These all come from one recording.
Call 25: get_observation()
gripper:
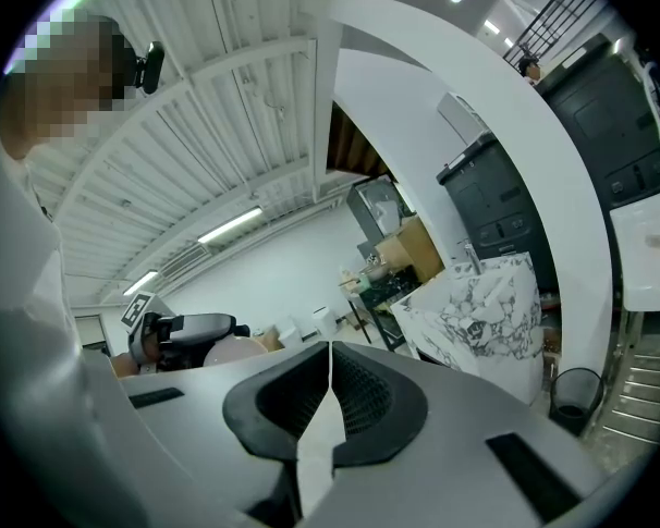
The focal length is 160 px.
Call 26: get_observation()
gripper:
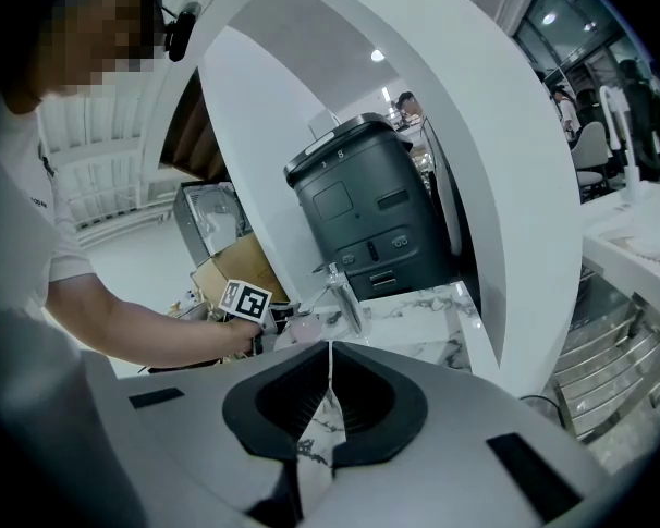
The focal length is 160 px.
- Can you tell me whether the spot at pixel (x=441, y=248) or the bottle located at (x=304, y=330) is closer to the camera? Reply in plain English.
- Of the bottle located at (x=304, y=330) and the spot at pixel (x=441, y=248), the one nearer the lens is the bottle located at (x=304, y=330).
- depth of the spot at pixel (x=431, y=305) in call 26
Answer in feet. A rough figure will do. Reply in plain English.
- By my estimate, the spot at pixel (x=431, y=305) in call 26 is 1 ft from the camera.
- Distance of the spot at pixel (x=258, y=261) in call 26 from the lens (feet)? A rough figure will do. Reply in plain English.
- Looking through the camera, the spot at pixel (x=258, y=261) in call 26 is about 3 ft away.
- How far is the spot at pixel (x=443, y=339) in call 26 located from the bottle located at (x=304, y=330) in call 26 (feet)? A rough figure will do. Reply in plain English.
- The actual distance between the spot at pixel (x=443, y=339) in call 26 and the bottle located at (x=304, y=330) in call 26 is close to 1 ft.
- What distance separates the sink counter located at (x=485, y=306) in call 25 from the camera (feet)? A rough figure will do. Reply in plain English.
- Along the camera's viewing axis, the sink counter located at (x=485, y=306) in call 25 is 1 ft out.
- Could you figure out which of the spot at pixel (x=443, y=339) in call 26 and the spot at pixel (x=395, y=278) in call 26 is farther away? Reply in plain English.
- As for the spot at pixel (x=443, y=339) in call 26 and the spot at pixel (x=395, y=278) in call 26, the farther away is the spot at pixel (x=395, y=278) in call 26.
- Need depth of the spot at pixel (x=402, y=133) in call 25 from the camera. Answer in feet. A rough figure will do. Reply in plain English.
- From the lens, the spot at pixel (x=402, y=133) in call 25 is about 4 ft away.
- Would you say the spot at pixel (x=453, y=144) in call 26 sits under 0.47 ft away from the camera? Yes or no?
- No
